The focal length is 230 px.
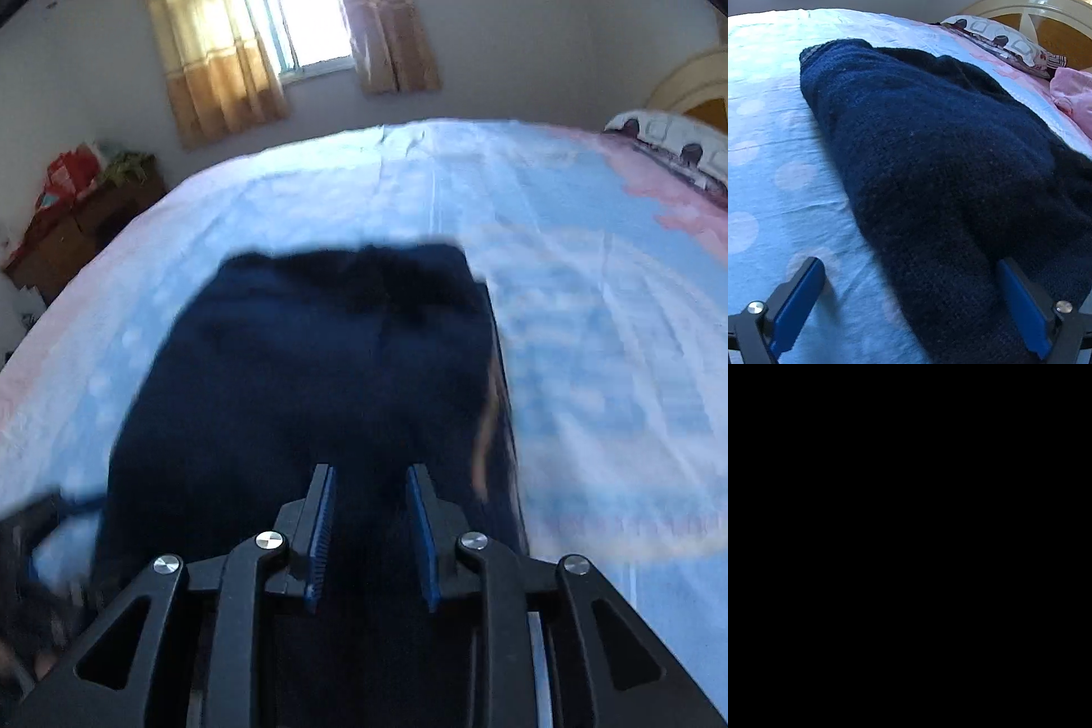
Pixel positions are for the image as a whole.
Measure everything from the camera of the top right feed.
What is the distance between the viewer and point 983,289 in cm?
9.5

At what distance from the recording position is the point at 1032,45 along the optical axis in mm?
758

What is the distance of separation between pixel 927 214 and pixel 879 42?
0.49 metres

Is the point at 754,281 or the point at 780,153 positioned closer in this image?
the point at 754,281

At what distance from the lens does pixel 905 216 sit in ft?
0.36

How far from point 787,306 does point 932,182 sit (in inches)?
3.30

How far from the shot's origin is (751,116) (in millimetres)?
179

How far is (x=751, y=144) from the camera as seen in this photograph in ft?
0.52

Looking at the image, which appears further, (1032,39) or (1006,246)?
(1032,39)

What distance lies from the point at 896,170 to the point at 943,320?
7.4 centimetres

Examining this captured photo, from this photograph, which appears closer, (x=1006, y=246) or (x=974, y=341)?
(x=974, y=341)

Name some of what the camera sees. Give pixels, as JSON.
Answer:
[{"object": "navy sweater", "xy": [952, 173]}]

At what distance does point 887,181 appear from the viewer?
111mm

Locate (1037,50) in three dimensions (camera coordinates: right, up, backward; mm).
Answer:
(542, 578, -755)

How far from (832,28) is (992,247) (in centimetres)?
63.9

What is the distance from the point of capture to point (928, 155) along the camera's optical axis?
0.371 ft

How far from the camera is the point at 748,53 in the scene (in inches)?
11.29

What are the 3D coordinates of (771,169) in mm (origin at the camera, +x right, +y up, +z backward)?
(-102, 11, -148)
